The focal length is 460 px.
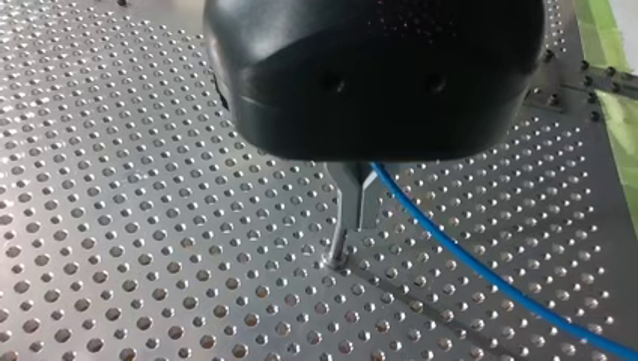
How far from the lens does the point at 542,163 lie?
1.323 feet

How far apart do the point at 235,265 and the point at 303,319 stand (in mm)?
58

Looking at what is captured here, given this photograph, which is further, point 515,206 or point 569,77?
point 569,77

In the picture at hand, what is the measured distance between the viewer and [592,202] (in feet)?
1.25

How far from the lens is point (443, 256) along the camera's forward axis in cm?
33.0

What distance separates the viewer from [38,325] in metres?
0.27

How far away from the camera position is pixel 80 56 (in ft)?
1.39

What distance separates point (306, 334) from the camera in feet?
0.93

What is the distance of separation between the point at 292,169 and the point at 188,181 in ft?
0.27

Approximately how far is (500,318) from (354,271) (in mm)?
101

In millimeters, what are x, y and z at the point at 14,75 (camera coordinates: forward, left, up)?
(399, 270, 104)

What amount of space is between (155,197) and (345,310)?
0.523 ft

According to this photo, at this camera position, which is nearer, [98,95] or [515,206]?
[515,206]

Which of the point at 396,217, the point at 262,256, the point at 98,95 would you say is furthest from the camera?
the point at 98,95

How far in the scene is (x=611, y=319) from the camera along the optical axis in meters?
0.31

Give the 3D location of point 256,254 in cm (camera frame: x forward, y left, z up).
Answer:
(31.4, 4.6, -4.1)

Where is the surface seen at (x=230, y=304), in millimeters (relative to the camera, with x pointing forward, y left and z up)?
(289, 59, -69)

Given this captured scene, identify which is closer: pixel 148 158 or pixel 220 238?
pixel 220 238

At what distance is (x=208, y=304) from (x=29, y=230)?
5.32 inches

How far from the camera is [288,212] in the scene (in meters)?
0.34

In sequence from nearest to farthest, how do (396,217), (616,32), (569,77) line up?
(396,217) < (569,77) < (616,32)

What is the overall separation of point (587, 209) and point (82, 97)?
0.43 metres

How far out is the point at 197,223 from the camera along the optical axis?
1.085 feet
